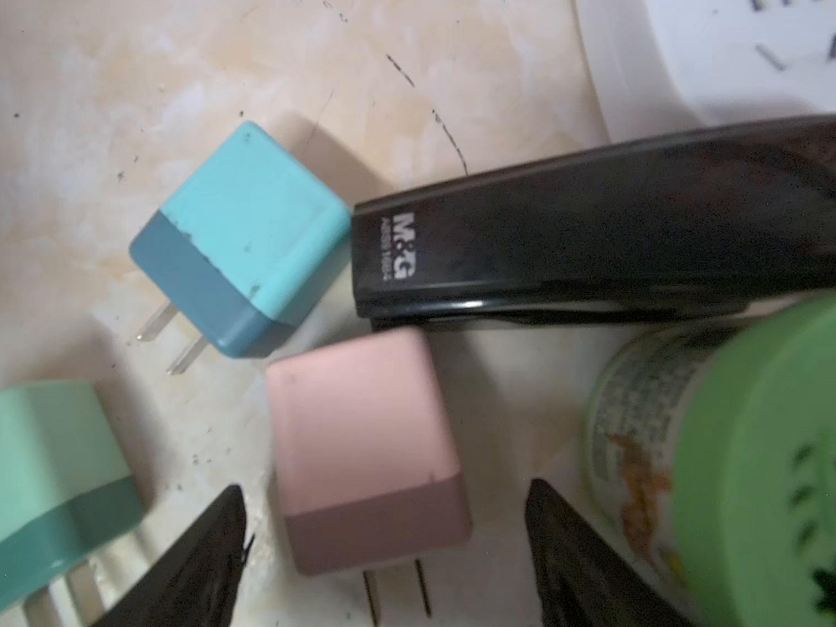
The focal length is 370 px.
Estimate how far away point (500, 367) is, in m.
0.106
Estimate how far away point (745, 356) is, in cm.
6.0
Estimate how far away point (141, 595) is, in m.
0.062
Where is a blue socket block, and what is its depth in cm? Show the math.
Location: (240, 247)
Edge pixels: (184, 314), (316, 177)
Size in pixels = √((316 - 184)² + (314 - 177)²) = 190 px
True size ≈ 4.5 cm
Distance from the camera = focal length · true size / size in pixels = 370 · 4.5 / 190 = 8.8 cm
